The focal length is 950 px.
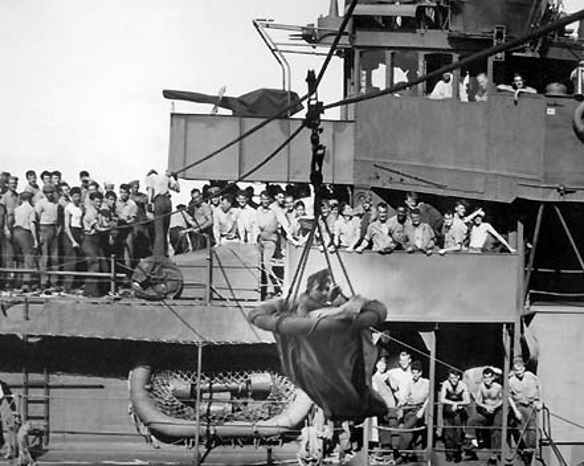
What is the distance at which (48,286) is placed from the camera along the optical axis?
45.0 feet

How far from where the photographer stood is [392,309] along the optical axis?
12.4m

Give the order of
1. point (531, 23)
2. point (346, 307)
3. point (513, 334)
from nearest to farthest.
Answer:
point (346, 307) < point (513, 334) < point (531, 23)

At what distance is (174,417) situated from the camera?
13.1 m

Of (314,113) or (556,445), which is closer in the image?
(314,113)

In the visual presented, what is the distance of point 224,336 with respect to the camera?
12.8m

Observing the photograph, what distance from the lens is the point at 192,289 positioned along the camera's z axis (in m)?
13.7

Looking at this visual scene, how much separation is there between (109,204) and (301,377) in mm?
6159

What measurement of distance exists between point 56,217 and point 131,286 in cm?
140

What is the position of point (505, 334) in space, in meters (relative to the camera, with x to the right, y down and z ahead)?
(2.81, 1.33, 12.46)

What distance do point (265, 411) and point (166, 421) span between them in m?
1.35

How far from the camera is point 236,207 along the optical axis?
14.3 m

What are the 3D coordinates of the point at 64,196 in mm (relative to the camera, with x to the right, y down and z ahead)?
(-3175, -507, 13423)

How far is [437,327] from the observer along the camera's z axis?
12.5 metres

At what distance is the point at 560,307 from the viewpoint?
12883mm

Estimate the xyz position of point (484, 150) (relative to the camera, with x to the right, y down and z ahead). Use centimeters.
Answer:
(281, -121, 1390)

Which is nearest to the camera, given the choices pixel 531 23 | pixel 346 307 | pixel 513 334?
pixel 346 307

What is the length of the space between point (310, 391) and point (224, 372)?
5229 millimetres

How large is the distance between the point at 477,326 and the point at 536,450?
2.14m

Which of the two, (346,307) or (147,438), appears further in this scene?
(147,438)

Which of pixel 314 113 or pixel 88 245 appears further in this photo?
pixel 88 245

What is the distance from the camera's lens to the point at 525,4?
592 inches

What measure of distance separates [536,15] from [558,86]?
85.3 inches
